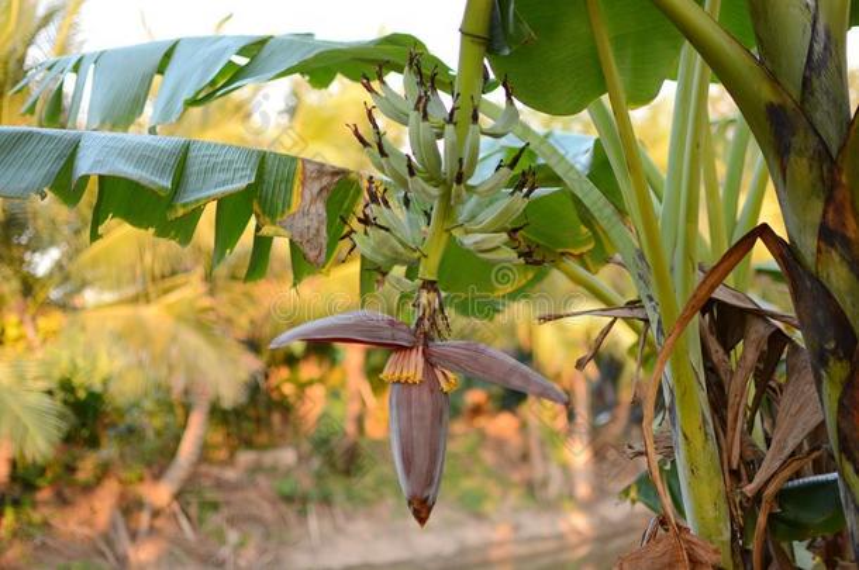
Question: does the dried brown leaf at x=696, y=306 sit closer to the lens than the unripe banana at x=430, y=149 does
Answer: no

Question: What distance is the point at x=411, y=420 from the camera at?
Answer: About 1.74 metres.

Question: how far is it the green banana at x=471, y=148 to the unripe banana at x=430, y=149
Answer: Somewhere around 0.05 metres.

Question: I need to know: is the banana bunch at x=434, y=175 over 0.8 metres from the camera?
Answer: yes

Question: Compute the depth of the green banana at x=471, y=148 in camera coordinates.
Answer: That's 1.81 metres.

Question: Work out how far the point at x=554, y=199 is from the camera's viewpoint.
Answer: Approximately 3.02 metres.

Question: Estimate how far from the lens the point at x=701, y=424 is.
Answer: Approximately 2.36 metres.

